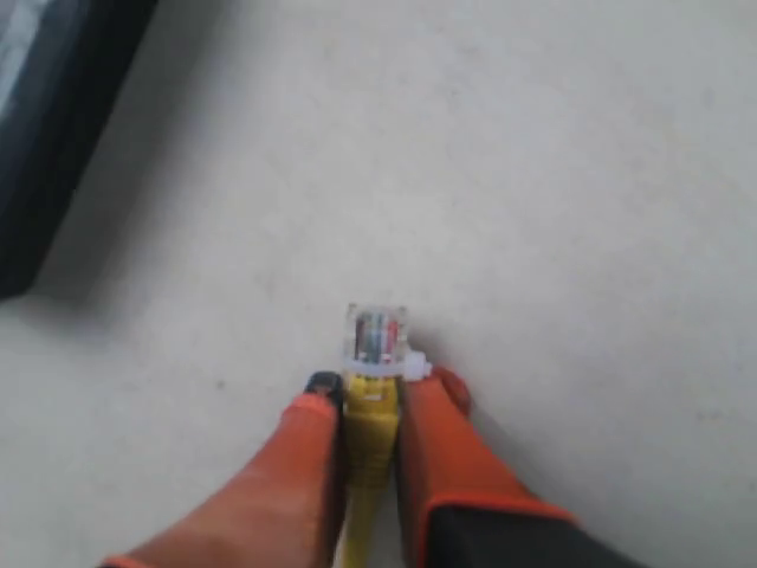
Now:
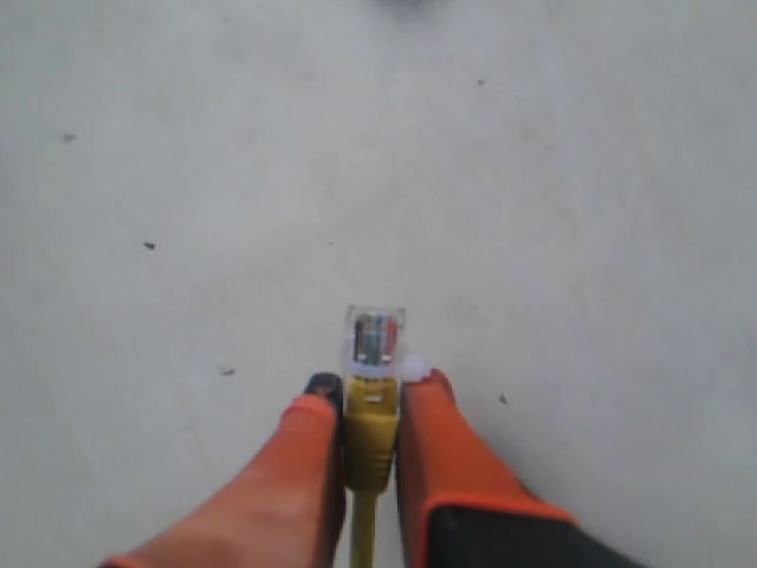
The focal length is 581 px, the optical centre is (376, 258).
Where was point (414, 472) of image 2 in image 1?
on the gripper
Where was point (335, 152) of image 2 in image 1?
[64, 511]
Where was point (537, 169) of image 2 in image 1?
hidden
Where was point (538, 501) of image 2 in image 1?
on the gripper
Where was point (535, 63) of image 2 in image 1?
[268, 332]
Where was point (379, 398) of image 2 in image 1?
moved
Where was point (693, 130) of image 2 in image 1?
[466, 348]
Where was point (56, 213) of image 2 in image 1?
out of view
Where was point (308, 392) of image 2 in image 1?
on the gripper
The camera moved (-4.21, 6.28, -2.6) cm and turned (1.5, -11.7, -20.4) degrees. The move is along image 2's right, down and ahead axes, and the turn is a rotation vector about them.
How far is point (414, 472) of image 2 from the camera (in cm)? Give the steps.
Same point in image 1: it moves with the camera, so can't triangulate
Depth by eye: about 9.4 cm
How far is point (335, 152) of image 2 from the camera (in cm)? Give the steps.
Same point in image 1: (64, 511)
Lens distortion: small
Without the rotation = (64, 511) rotated by (-1.5, 11.7, 20.4) degrees = (137, 410)
Parallax in y = 410 - 152 = 258 px
Pixels from centre = 410 - 258 = 152 px
Depth = (focal length * move down - pixels from centre * move ahead) / parallax = (581 * 6.28 - 152 * (-2.6)) / 258 = (3648.68 - (-395.2)) / 258 = 4043.88 / 258 = 15.7 cm
